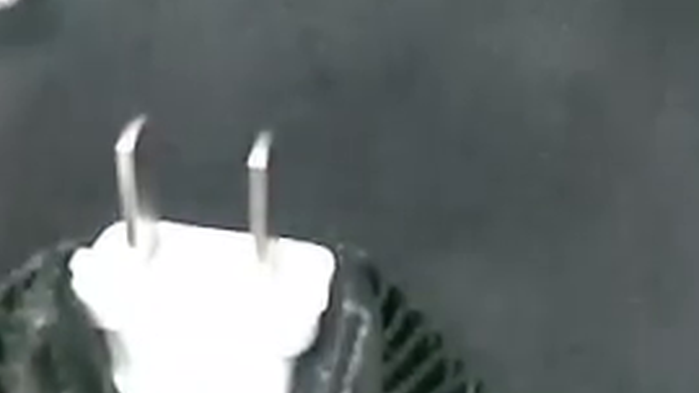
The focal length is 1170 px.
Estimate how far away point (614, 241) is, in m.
0.236
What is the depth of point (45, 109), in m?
0.246
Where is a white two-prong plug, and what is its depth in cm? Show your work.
Position in the image: (208, 314)
Edge pixels: (84, 304), (292, 367)
Apparent size = sqrt((292 - 84)^2 + (367 - 304)^2) = 217 px
Actual size ≈ 2.2 cm
Distance from the camera = focal length * actual size / apparent size = 1170 * 2.2 / 217 = 11.9 cm
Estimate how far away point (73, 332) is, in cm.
11.5
